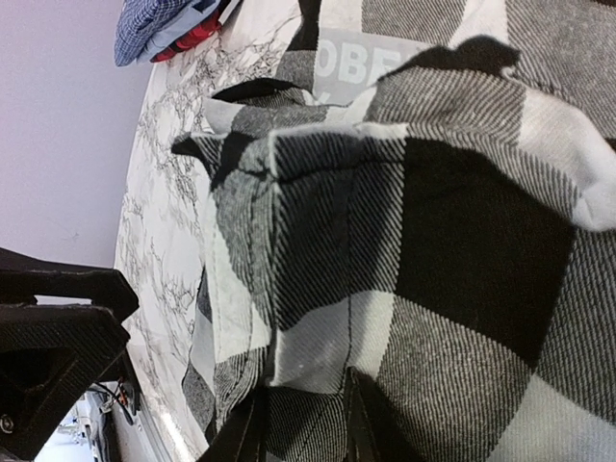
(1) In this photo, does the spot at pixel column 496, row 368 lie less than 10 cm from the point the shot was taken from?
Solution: yep
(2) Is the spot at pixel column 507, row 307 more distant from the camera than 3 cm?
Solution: yep
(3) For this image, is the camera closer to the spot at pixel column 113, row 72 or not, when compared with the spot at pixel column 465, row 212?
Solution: nope
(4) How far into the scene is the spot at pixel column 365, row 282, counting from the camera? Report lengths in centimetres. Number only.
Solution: 7.9
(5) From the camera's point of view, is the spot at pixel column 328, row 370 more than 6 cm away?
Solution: yep
